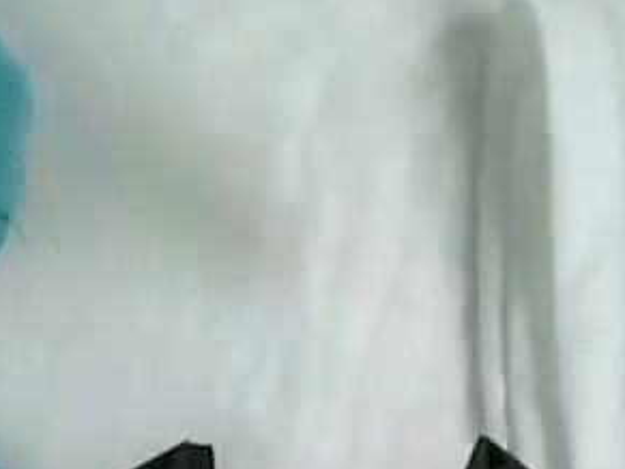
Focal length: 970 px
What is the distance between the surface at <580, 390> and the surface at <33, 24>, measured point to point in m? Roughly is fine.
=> 0.11 m.
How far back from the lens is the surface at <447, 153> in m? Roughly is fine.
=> 0.16 m.
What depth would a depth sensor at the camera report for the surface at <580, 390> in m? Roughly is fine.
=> 0.17 m.
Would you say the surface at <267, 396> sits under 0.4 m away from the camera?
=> Yes.
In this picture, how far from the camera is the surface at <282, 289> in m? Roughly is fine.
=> 0.16 m.
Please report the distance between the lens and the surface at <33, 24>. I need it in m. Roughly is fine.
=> 0.16 m.
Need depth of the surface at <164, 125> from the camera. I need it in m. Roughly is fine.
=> 0.16 m.
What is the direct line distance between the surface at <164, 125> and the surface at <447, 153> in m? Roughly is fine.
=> 0.05 m.
